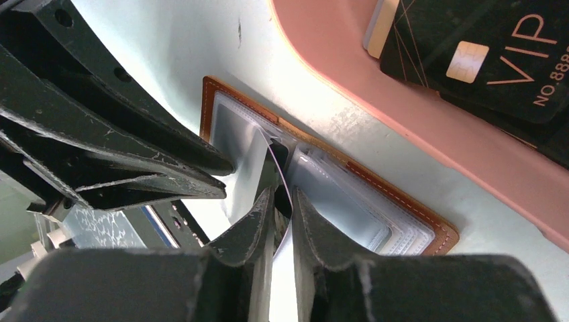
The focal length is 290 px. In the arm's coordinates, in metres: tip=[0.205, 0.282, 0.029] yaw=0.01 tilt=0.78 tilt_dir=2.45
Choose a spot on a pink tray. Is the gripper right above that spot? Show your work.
Pink tray: at (323, 25)
Spot straight below the gripper: (289, 189)
Gap right in the picture ~ 0.022 m
Gap up in the picture ~ 0.079 m
Picture right, in the arm's axes = (cos(yaw), sin(yaw)) = (cos(0.01), sin(0.01)) = (1.000, 0.010)
Picture up, in the arm's axes = (-sin(yaw), cos(yaw)) = (-0.010, 1.000)
Move = gap right * picture right + gap up * picture up = 0.022 * (1.000, 0.010) + 0.079 * (-0.010, 1.000) = (0.021, 0.079) m
New position = tip + move = (0.205, 0.282) + (0.021, 0.079) = (0.226, 0.361) m
Length of the move = sqrt(0.021**2 + 0.079**2) = 0.082 m
Lined up (within 0.02 m)? 0.082 >= 0.02, so no
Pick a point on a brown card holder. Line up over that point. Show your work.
Brown card holder: at (445, 241)
Spot straight below the gripper: (289, 189)
Gap right in the picture ~ 0.074 m
Gap up in the picture ~ -0.004 m
Picture right, in the arm's axes = (cos(yaw), sin(yaw)) = (cos(0.01), sin(0.01)) = (1.000, 0.010)
Picture up, in the arm's axes = (-sin(yaw), cos(yaw)) = (-0.010, 1.000)
Move = gap right * picture right + gap up * picture up = 0.074 * (1.000, 0.010) + (-0.004) * (-0.010, 1.000) = (0.074, -0.003) m
New position = tip + move = (0.205, 0.282) + (0.074, -0.003) = (0.279, 0.279) m
Length of the move = sqrt(0.074**2 + (-0.003)**2) = 0.074 m
Lined up before the move (within 0.02 m)? 0.074 >= 0.02, so no
